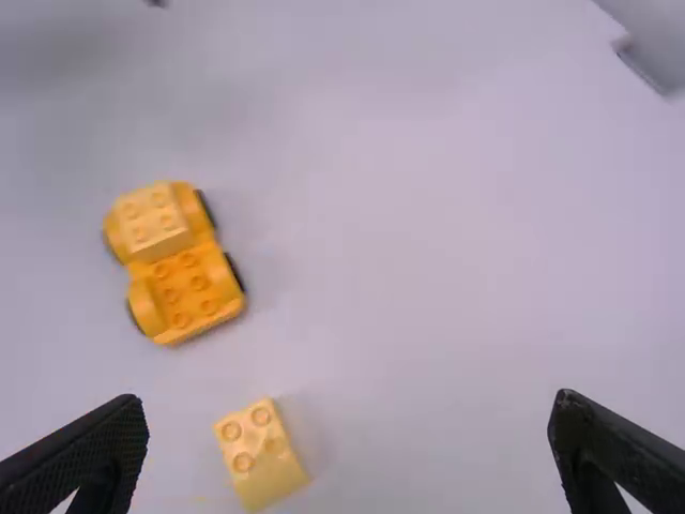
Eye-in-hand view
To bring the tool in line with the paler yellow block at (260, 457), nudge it left.
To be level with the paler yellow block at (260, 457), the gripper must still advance 72 mm.
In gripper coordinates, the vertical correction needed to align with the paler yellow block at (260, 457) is 103 mm down.
